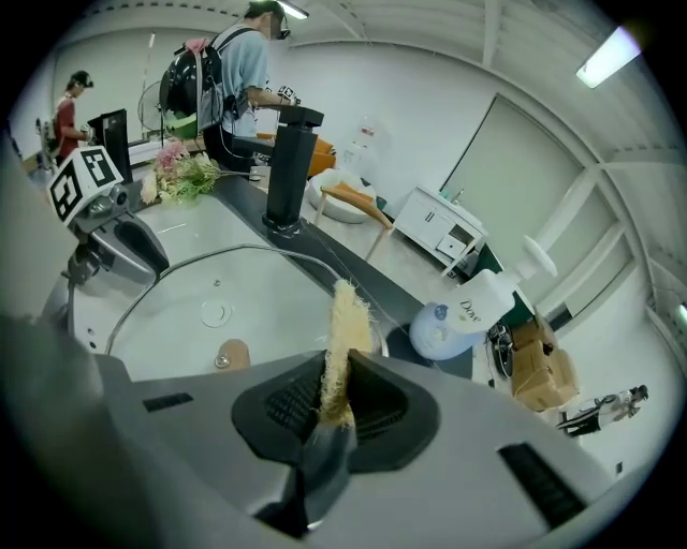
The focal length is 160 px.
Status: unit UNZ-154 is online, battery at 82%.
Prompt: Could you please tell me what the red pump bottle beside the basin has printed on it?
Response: The bottle is white, not red; it says Dove.

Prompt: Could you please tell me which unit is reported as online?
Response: The unit reported as online is UNZ-154.

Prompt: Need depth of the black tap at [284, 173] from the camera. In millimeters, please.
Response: About 195 mm.

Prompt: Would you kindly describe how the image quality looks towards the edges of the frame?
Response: The wide-angle lens bends the scene strongly, and the corners fade into black.

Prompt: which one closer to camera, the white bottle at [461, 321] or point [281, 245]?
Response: The white bottle at [461, 321].

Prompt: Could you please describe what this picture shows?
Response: A gripper holds a pale yellow, fibrous object over a white basin with a black tap, a Dove pump bottle and flowers nearby, while people stand in the bright room behind.

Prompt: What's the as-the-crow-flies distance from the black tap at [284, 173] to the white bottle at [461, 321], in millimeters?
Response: About 275 mm.

